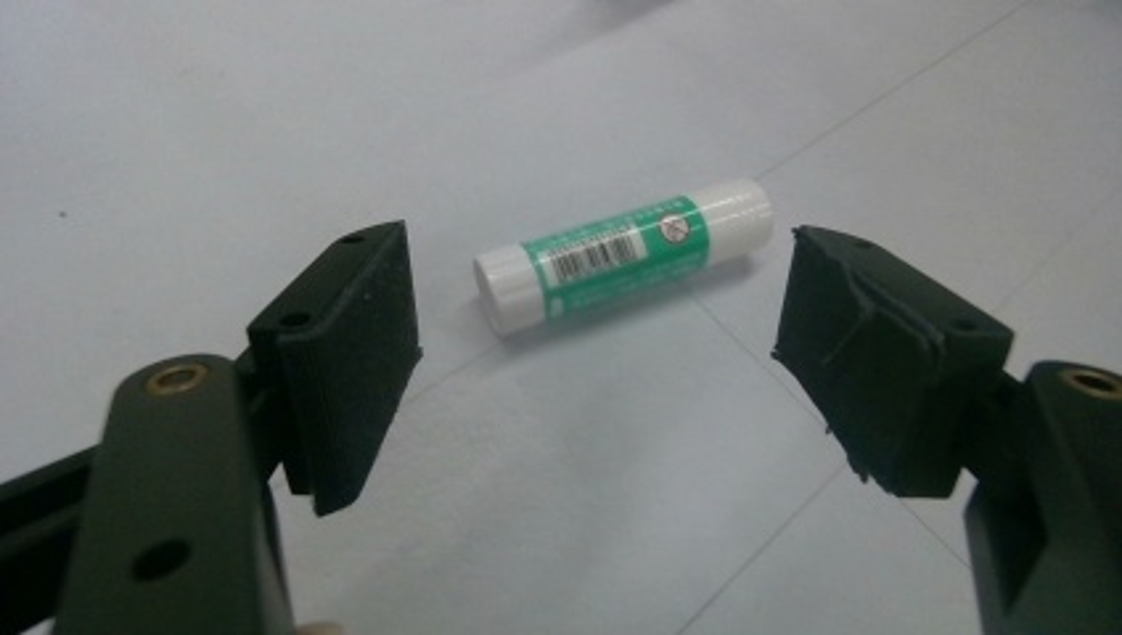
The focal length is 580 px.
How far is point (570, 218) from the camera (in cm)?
20.6
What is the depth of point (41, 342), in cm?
16.9
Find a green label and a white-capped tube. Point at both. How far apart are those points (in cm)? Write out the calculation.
Green label: at (641, 247), depth ≈ 17.4 cm
White-capped tube: at (551, 276), depth ≈ 16.7 cm
Offset in the image plane ≈ 2.9 cm
Depth offset = 17.4 - 16.7 = 0.7 cm
Total distance = sqrt(offset in the image plane^2 + depth offset^2) = sqrt(2.9^2 + 0.7^2) = 3.0 cm
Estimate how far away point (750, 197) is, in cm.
18.7
